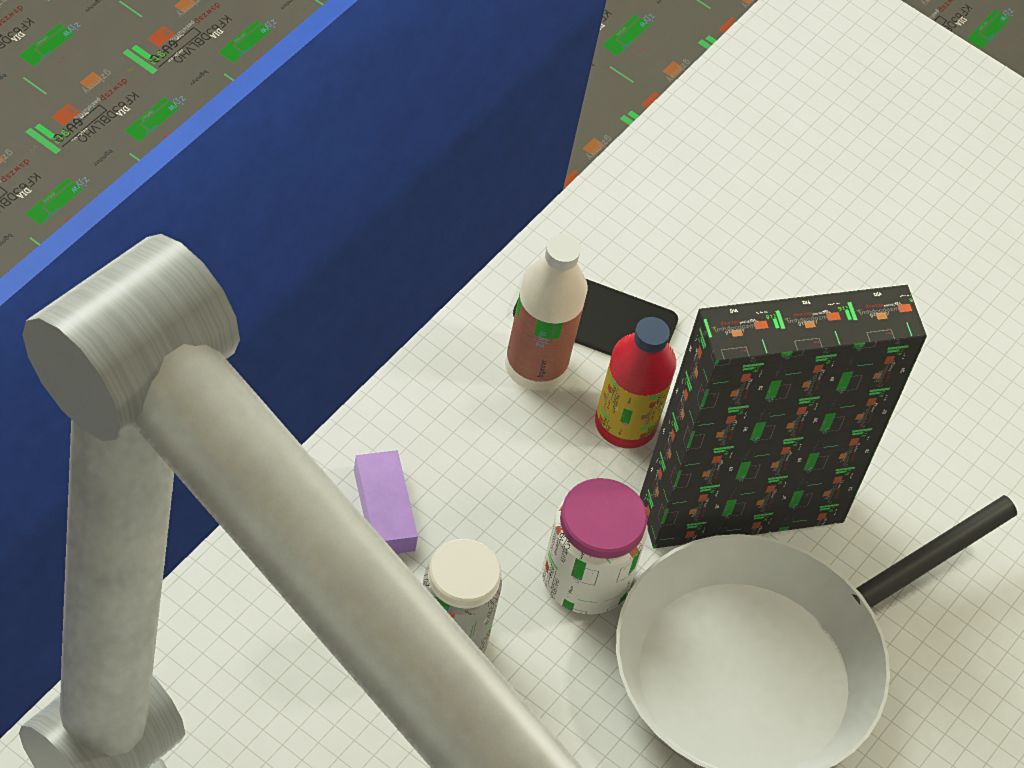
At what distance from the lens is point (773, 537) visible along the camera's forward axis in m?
2.386

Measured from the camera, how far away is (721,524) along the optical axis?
2.353m

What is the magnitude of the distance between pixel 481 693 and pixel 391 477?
83.4 centimetres

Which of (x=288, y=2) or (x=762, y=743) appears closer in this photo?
(x=762, y=743)

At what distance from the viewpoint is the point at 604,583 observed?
2.266 m

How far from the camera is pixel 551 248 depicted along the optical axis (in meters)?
2.309

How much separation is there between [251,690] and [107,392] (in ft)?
2.514

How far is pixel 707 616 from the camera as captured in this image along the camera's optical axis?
2327mm

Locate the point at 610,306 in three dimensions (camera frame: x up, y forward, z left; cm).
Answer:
(7.4, 249.9, -9.4)

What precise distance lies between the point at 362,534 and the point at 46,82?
233.3 cm

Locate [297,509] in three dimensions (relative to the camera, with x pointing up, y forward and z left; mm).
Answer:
(-73, 1521, 124)

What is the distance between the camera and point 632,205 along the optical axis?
2581 millimetres

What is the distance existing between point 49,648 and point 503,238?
2.717ft

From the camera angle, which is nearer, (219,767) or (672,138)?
(219,767)

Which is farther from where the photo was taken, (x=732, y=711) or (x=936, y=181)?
(x=936, y=181)

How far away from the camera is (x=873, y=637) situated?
2296mm

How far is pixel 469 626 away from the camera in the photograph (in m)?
2.198

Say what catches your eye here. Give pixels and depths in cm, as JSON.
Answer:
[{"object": "jar", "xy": [595, 546], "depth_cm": 222.7}]
